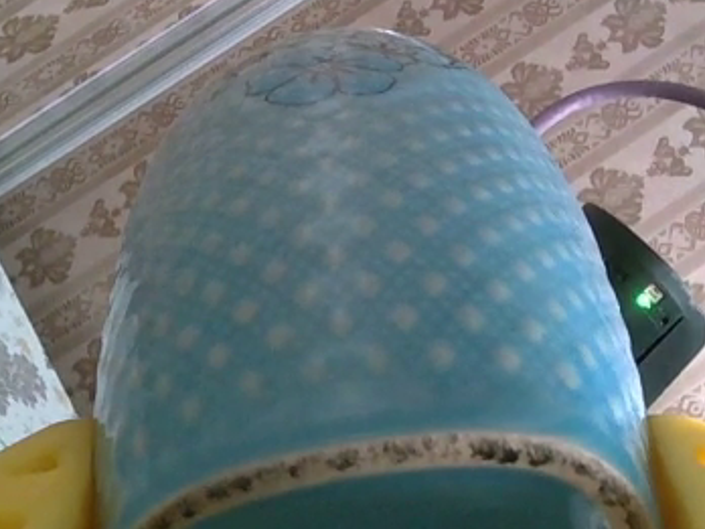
How far is the spot at pixel (369, 390) from where the picture was taken?
approximately 7.0 cm
From where this photo was taken, how far away is the spot at pixel (110, 236)?
approximately 86.6 cm
How far away does the spot at pixel (701, 268) sit from the point where this was shot?
approximately 78.7 cm
What's the distance from my viewpoint to the spot at pixel (310, 248)?
approximately 7.8 cm
distance from camera to the spot at pixel (473, 161)?
approximately 8.8 cm
How far is the spot at pixel (645, 294) to the spot at pixel (325, 181)?
approximately 23.6 cm
